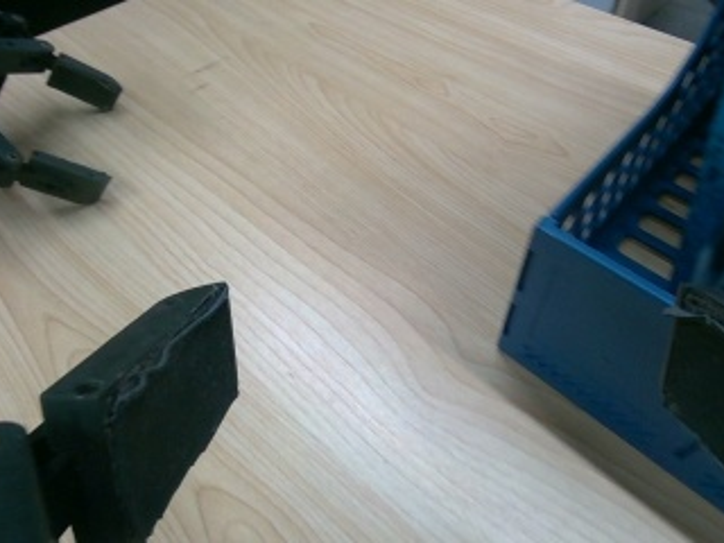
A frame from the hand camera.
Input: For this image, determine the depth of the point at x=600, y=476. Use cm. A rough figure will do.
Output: 19 centimetres
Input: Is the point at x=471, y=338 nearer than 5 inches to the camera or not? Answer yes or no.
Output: No
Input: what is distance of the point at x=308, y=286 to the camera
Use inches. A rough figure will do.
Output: 10 inches
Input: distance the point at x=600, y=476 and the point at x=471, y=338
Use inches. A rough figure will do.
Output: 3 inches
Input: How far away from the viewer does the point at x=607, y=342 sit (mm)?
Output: 170 millimetres
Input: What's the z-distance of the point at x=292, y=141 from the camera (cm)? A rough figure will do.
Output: 33 centimetres
